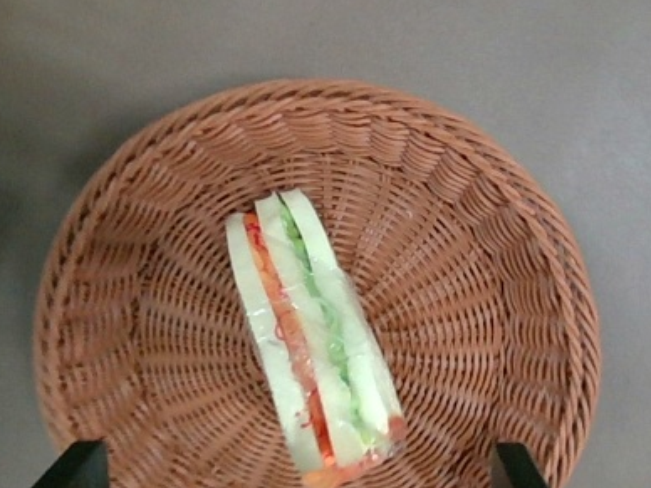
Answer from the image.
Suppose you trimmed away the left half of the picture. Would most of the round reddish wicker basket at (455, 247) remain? yes
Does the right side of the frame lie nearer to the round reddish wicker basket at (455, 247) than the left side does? yes
